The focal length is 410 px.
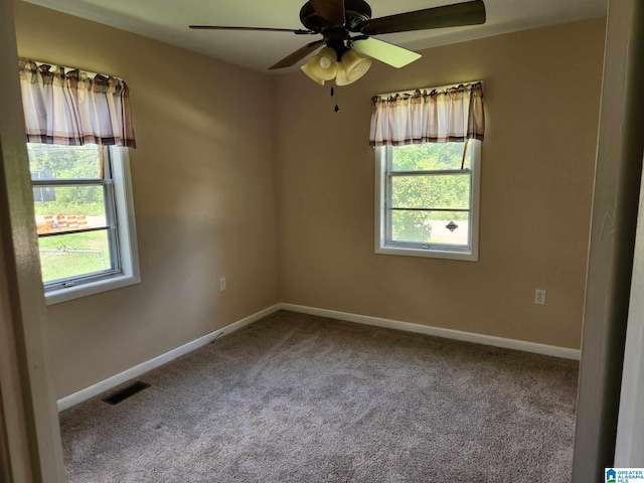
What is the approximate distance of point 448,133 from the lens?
10.6 feet

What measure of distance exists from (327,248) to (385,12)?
214cm

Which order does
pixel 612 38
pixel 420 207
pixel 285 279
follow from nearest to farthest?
1. pixel 612 38
2. pixel 420 207
3. pixel 285 279

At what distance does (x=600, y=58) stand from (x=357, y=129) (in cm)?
183

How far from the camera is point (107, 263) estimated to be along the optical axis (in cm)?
291

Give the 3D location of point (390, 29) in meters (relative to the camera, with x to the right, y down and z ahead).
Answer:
(0.33, -1.02, 1.98)

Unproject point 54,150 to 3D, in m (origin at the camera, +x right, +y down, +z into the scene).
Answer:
(-1.65, -0.56, 2.53)

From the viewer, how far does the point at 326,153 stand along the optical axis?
3.92 meters

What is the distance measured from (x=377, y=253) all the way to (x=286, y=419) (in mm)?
1823

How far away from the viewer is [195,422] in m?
2.41

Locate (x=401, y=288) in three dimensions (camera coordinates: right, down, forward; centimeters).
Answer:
(73, 43, 375)

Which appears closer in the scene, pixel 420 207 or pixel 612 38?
pixel 612 38

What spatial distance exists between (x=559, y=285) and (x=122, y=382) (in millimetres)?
3286

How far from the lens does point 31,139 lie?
2.32 meters

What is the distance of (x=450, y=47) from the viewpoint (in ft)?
10.5

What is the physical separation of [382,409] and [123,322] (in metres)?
1.89

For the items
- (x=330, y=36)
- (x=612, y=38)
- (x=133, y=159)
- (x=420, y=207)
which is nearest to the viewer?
(x=612, y=38)

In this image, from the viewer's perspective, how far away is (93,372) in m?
2.75

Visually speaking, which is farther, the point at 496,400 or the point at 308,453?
the point at 496,400

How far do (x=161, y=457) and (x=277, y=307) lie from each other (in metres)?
2.39

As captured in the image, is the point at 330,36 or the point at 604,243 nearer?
the point at 604,243

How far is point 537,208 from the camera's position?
121 inches

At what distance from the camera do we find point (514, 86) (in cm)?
304
